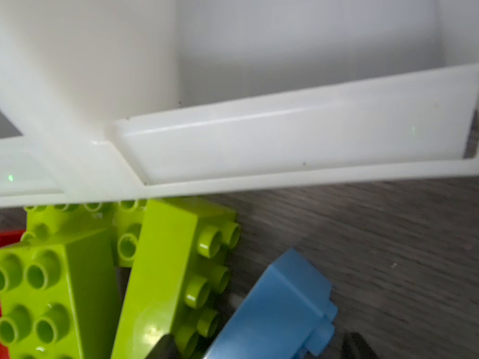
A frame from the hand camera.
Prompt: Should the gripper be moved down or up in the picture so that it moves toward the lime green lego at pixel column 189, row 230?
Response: Up

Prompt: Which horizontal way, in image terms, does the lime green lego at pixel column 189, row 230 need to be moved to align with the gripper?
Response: Right

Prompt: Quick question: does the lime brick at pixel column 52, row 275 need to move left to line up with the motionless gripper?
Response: Nope

